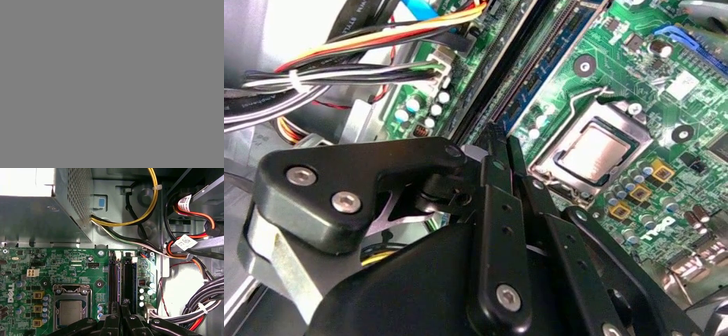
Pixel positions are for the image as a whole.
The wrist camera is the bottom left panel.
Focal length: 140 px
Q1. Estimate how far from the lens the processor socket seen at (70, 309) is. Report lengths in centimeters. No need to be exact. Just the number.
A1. 19

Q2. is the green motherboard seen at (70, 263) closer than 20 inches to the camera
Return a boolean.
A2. True

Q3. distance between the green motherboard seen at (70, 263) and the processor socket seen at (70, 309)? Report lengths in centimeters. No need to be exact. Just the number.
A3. 6

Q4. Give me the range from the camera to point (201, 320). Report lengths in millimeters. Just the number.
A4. 144

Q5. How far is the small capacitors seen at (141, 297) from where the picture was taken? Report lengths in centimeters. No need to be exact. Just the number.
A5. 18

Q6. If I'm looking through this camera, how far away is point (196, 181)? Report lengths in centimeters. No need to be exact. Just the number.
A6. 14

